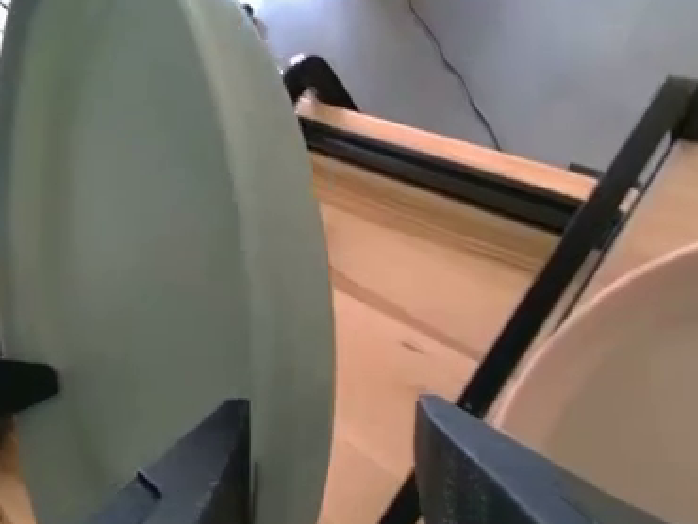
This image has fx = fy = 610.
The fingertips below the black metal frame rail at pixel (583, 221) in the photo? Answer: Yes.
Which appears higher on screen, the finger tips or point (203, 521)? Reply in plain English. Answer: In the photo, the finger tips appear higher than point (203, 521).
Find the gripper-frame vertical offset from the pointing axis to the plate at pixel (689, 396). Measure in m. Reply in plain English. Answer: Move 0.036 m down.
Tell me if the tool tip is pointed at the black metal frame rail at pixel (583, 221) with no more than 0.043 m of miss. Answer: no
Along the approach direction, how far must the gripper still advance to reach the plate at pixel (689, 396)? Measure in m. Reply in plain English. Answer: Approximately 0.079 m.
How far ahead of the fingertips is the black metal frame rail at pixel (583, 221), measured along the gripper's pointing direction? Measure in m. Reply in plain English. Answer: Approximately 0.103 m.
